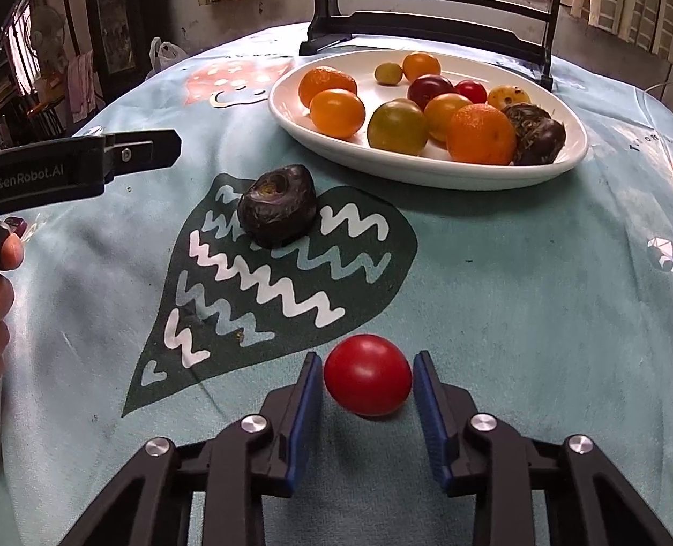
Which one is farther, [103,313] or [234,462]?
[103,313]

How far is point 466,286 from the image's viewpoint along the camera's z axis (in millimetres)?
143

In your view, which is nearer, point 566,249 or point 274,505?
point 274,505

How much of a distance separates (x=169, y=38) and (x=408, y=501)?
1876mm

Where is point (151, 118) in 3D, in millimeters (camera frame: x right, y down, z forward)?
(-225, -183, 317)

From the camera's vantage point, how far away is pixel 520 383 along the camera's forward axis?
0.366ft

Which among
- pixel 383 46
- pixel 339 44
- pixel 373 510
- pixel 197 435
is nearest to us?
pixel 373 510

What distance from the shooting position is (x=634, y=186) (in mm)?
170

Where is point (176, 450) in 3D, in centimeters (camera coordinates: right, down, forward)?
(-4.2, 4.4, 6.7)

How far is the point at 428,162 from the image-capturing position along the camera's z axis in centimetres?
14.9

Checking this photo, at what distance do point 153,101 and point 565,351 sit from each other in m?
0.492

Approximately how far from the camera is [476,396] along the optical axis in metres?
0.112

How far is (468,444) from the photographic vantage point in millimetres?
70

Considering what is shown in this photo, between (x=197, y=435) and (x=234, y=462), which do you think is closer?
(x=234, y=462)

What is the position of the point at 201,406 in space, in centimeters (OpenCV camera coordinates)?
(-5.7, 5.5, 12.1)

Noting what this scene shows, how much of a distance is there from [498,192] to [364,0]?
1086mm

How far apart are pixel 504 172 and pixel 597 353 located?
10.0 centimetres

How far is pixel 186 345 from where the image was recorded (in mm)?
140

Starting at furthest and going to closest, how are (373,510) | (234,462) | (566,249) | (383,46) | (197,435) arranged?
(383,46) → (566,249) → (197,435) → (373,510) → (234,462)

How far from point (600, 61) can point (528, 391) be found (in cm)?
112.4

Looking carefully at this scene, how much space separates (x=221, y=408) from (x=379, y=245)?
4.11 inches

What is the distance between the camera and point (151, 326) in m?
0.148

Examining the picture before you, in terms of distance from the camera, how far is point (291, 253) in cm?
17.0
